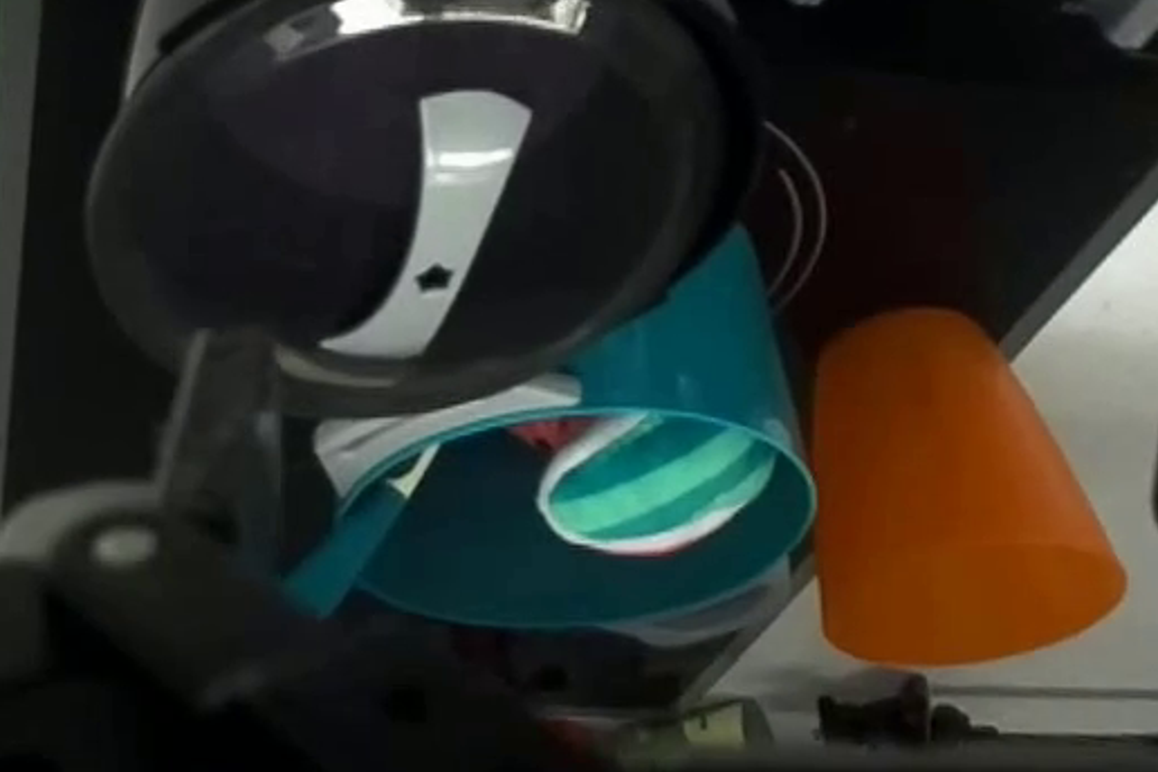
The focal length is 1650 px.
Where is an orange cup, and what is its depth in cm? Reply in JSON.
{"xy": [948, 506], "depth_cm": 41.5}
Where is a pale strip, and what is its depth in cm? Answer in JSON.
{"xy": [458, 200], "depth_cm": 27.0}
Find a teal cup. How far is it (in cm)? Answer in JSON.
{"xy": [692, 335], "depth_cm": 36.3}
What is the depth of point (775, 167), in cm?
41.7
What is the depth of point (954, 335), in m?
0.460
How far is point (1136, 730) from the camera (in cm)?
73.1
